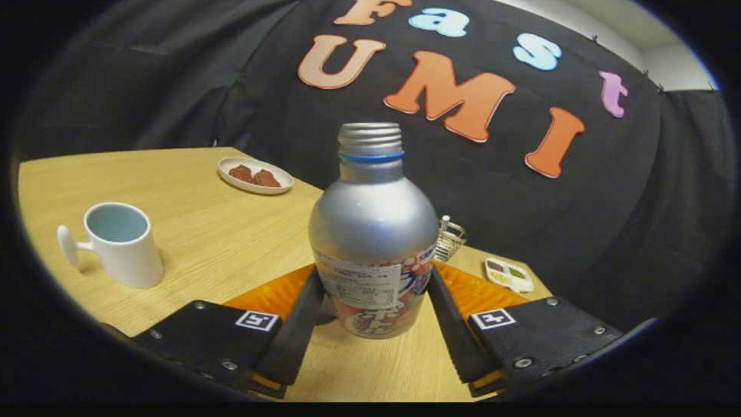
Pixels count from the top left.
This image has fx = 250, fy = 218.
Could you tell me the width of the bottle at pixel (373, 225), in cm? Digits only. 6.0
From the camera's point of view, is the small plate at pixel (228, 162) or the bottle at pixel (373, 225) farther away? small plate
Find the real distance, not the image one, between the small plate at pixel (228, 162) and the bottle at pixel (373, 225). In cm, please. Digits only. 64.7
